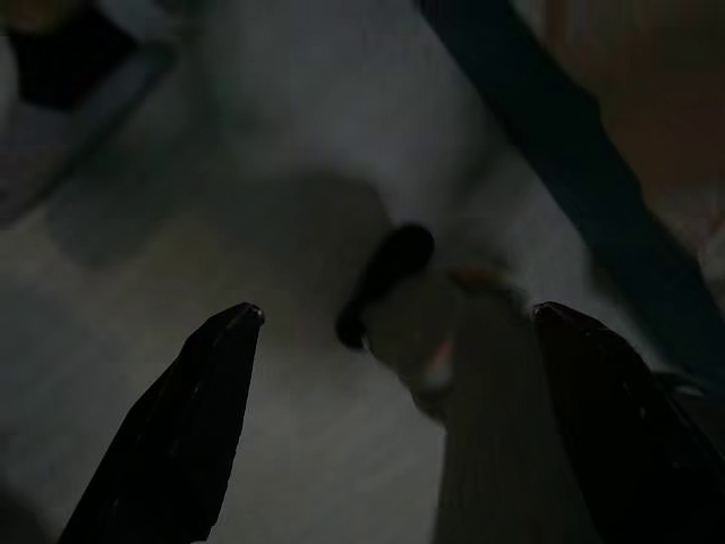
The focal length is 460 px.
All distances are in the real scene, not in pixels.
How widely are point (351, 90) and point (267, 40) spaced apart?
0.110 m

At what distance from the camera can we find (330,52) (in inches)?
21.37

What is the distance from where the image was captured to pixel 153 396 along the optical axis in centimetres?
7.4

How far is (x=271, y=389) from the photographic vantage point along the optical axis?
2.072ft

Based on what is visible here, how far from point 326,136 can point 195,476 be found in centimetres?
52.8

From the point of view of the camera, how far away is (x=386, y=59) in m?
0.552

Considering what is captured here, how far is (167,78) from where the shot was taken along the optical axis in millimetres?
523

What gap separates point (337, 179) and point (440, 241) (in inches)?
6.14

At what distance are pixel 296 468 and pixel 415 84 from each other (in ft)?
1.788

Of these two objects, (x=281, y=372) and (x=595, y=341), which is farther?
(x=281, y=372)

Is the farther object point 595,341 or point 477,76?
point 477,76

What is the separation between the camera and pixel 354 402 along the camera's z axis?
64.7 cm

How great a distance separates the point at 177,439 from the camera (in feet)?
0.226

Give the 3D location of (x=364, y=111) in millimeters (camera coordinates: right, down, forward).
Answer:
(-1, -193, 562)

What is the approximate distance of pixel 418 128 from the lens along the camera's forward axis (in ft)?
1.887

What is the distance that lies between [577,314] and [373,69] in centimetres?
51.9

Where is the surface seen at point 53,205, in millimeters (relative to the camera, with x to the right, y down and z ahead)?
(-362, -76, 536)

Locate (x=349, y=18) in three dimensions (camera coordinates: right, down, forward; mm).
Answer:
(-18, -294, 538)

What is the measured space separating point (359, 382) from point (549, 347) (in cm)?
55.6

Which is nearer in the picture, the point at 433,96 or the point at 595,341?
the point at 595,341

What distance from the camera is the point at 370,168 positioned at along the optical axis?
22.80 inches
